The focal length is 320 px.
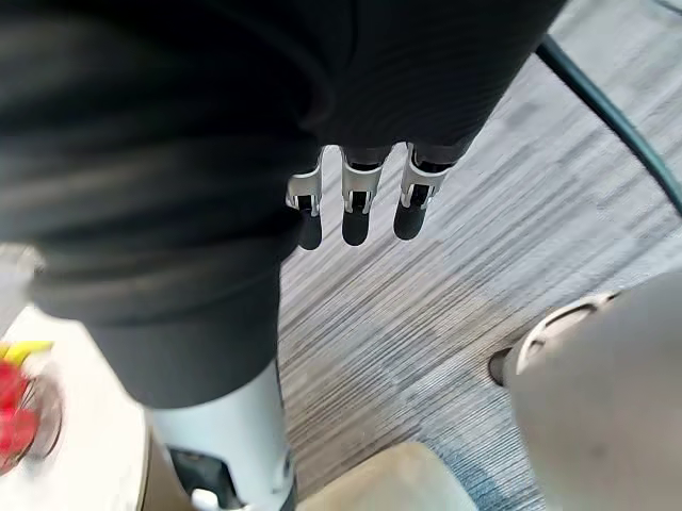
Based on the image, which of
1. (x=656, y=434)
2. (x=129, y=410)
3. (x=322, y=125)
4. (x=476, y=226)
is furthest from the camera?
(x=476, y=226)

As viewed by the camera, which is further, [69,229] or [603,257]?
[603,257]

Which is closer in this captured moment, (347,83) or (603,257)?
(347,83)

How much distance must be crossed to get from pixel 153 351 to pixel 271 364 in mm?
23

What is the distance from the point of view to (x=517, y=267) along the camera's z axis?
1.718 feet

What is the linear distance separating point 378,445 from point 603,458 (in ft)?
1.438

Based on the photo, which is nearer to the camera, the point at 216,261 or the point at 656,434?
the point at 216,261

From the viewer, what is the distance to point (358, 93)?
0.064 m

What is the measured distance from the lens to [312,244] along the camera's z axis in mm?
180

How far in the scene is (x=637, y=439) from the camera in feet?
0.526

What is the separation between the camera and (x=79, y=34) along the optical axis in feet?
0.114

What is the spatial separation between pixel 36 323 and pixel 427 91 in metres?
0.835

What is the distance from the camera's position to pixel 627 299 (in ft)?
0.698

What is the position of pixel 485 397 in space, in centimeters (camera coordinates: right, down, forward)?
(23.8, 20.3, 50.6)

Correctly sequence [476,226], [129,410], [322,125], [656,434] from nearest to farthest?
[322,125]
[656,434]
[129,410]
[476,226]

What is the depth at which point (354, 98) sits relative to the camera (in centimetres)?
6.5

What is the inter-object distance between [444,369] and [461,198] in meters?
0.302

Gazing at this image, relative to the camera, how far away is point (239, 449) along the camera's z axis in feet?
0.221

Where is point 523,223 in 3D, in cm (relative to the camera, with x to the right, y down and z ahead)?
(31.3, -7.4, 53.2)

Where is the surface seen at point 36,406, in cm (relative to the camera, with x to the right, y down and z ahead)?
(-51.6, 24.1, 55.3)

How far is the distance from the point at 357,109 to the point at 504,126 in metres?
0.628

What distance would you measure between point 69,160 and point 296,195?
111 mm

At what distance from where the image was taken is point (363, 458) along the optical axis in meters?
0.565
